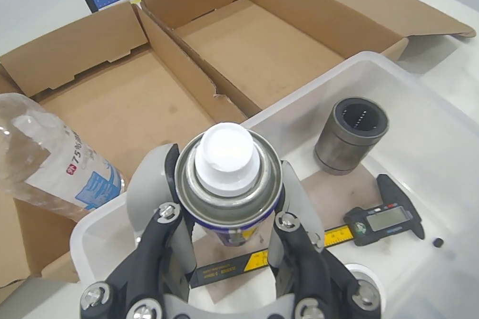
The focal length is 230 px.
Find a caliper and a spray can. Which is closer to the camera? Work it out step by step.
Caliper: pixel (380, 219), depth ≈ 21.5 cm
Spray can: pixel (223, 162), depth ≈ 8.6 cm
Comparison: 8.6 < 21.5
Answer: spray can
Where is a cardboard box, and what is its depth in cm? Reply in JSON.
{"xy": [257, 45], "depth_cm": 37.1}
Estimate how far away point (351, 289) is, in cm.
7.1
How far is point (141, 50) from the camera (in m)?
0.381
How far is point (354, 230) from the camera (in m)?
0.214
